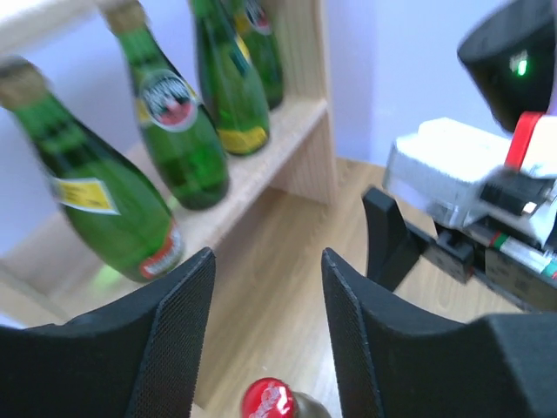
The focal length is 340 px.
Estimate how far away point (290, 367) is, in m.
0.443
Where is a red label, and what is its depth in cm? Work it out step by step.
Pixel: (169, 254)
Edges: (147, 278), (180, 236)
Span in pixels = √((180 - 147)² + (278 - 236)²) = 53 px
True span ≈ 4.5 cm
Distance from the camera = focal length × true span / span in pixels = 340 × 4.5 / 53 = 28.9 cm
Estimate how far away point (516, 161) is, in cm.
12.5
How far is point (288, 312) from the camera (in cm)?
49.4
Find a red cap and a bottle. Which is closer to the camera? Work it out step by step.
Red cap: at (267, 400), depth ≈ 16.4 cm
Bottle: at (113, 206), depth ≈ 23.4 cm
Compare the depths: 16.4 < 23.4
Closer: red cap
